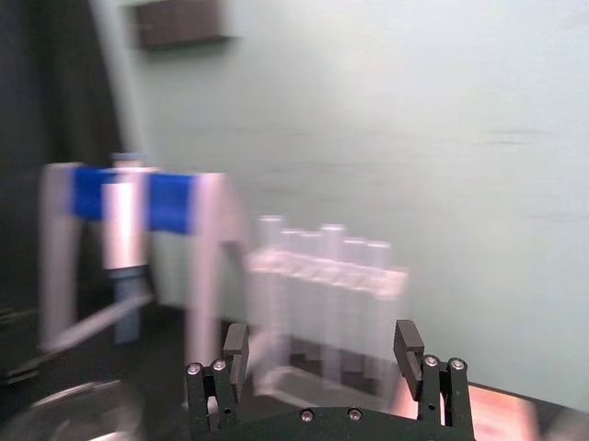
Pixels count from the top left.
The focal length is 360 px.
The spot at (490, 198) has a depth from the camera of 64.6 cm.
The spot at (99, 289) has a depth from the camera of 71.1 cm.
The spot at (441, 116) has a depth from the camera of 63.4 cm.
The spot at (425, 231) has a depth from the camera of 71.4 cm.
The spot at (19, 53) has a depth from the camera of 71.3 cm.
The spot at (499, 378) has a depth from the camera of 74.7 cm.
